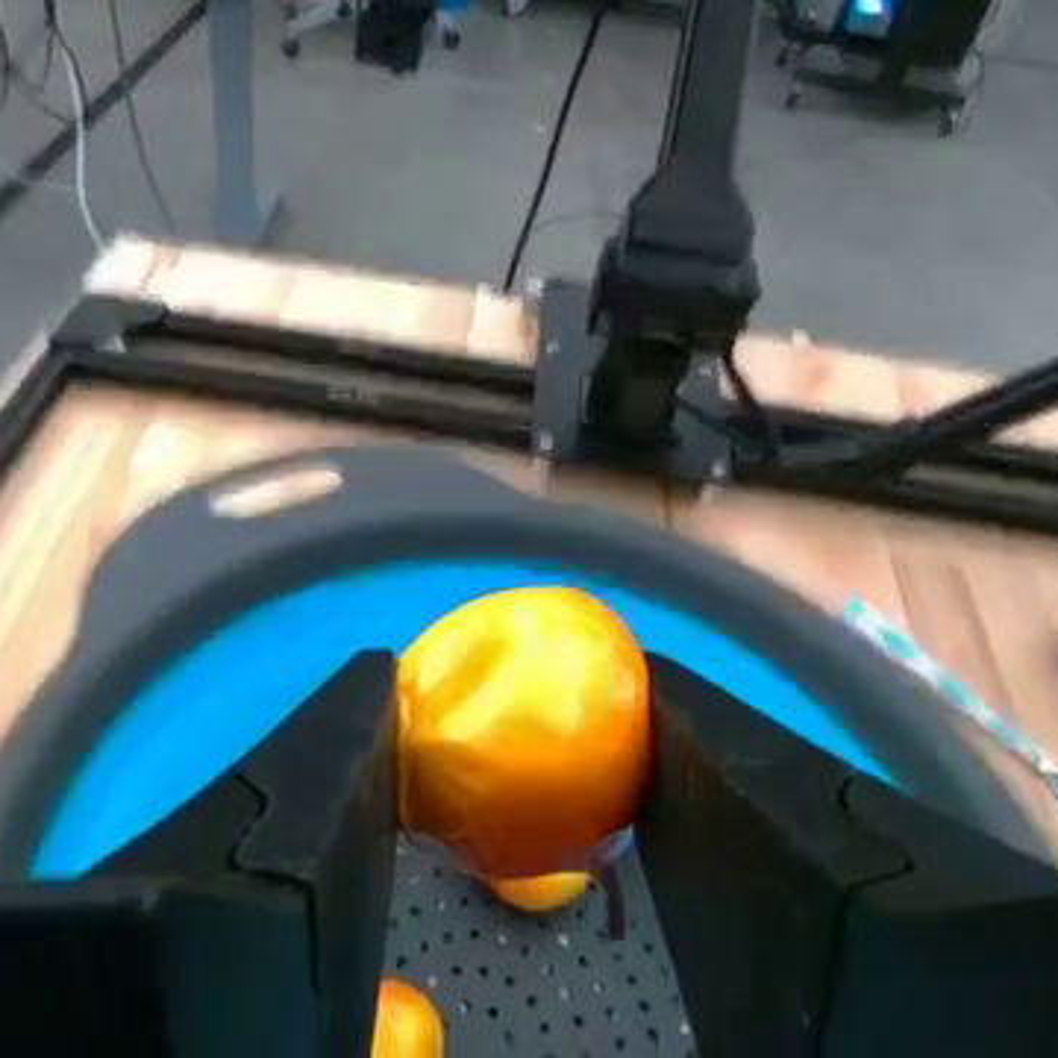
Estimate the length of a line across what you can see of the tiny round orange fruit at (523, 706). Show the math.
Real size ≈ 2.9 cm
Edges: (523, 589), (523, 877)
Apparent size = 877 - 589 = 288 px
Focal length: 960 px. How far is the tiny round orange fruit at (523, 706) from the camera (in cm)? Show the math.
Depth = focal length × real size / apparent size = 960 × 2.9 / 288 = 9.7 cm
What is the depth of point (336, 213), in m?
2.531
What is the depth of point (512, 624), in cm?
9.6
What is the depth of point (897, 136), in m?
3.287
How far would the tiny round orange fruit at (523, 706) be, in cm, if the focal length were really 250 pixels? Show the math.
Depth = focal length × real size / apparent size = 250 × 2.9 / 288 = 2.5 cm
